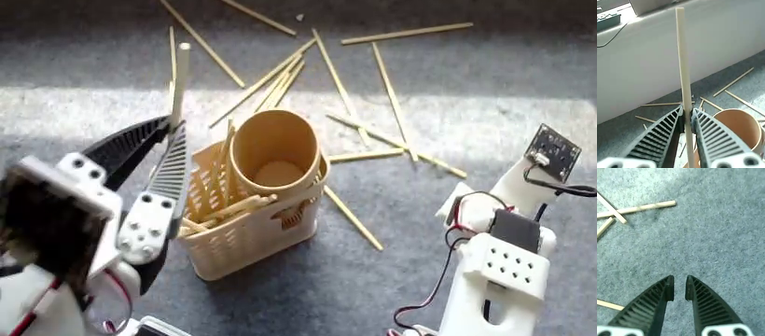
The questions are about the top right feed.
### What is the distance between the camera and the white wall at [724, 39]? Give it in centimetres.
59.5

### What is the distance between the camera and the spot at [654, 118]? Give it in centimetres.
52.3

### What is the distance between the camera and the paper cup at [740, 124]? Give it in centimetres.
26.8

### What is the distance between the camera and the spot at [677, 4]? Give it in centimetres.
49.5

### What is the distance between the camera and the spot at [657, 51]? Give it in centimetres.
53.1

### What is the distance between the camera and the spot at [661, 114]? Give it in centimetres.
52.8

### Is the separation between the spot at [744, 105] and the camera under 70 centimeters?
Yes.

